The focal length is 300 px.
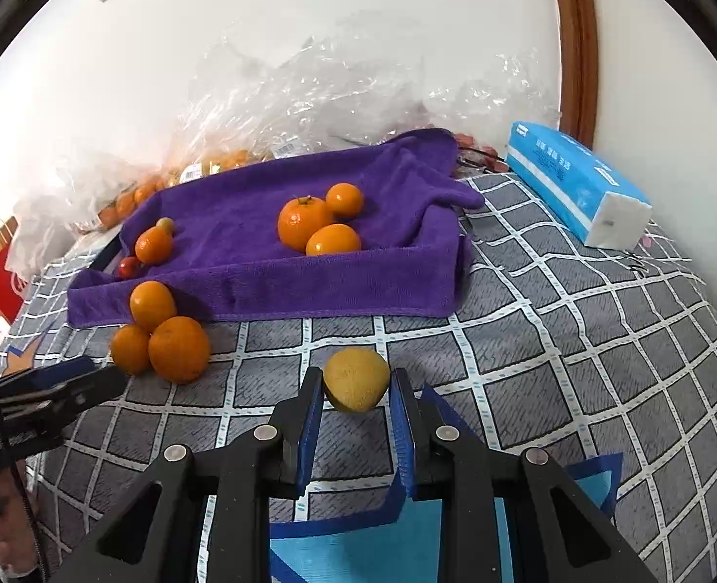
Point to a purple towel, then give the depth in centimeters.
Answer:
[264,271], 16.3 centimeters

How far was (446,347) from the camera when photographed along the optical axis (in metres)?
0.147

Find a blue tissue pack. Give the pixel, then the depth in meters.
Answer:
(574, 184), 0.186 meters

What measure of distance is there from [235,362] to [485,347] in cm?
13.8

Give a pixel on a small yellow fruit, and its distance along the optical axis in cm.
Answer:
(356, 378), 10.7 cm

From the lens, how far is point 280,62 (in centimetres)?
34.4

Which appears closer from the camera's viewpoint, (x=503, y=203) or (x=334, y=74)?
(x=503, y=203)

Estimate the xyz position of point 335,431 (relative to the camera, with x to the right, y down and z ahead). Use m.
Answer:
(-0.010, 0.062, 0.123)

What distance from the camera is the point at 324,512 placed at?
9.5cm

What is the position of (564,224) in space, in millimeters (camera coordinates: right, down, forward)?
(178, -60, 210)

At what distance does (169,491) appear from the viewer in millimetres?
47

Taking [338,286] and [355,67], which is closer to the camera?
[338,286]

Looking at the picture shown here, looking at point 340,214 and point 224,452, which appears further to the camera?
point 340,214

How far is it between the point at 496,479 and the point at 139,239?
31.7 centimetres

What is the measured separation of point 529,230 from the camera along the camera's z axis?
20.3cm

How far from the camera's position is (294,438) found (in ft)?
0.247

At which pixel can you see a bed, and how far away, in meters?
[569,339], 0.135 meters

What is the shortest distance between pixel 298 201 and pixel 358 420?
154 millimetres

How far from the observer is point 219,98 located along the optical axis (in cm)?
33.6

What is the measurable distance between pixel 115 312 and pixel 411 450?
24.1cm

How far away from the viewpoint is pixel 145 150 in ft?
1.361
